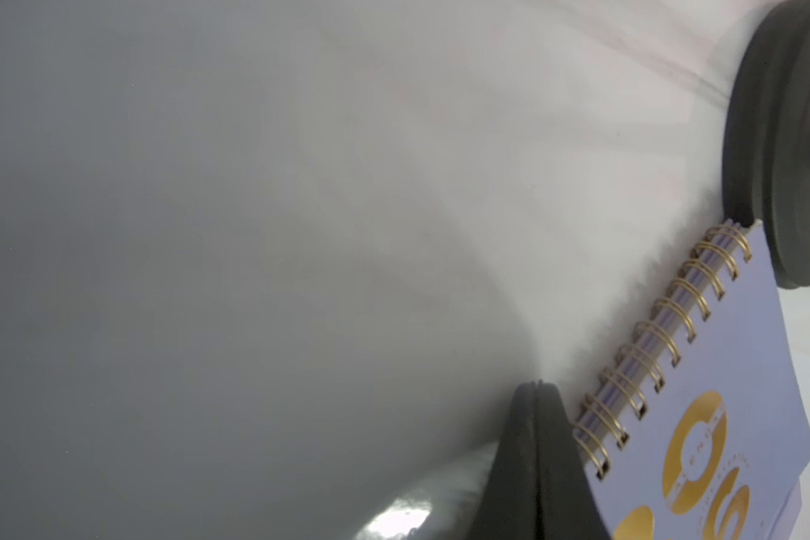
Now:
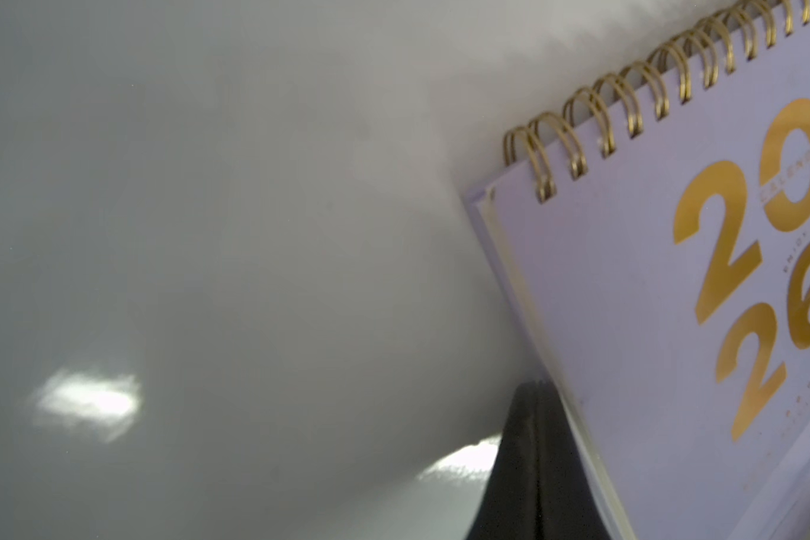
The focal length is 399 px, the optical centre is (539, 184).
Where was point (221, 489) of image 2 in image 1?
out of view
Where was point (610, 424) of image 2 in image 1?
out of view
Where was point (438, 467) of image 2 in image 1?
out of view
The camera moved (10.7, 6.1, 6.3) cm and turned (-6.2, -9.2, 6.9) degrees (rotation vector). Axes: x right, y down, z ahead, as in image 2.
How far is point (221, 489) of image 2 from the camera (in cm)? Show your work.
Same point in image 1: out of view, so can't triangulate
Depth ≈ 6.5 cm
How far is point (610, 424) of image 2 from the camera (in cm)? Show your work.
Same point in image 1: out of view, so can't triangulate
Depth ≈ 8.9 cm
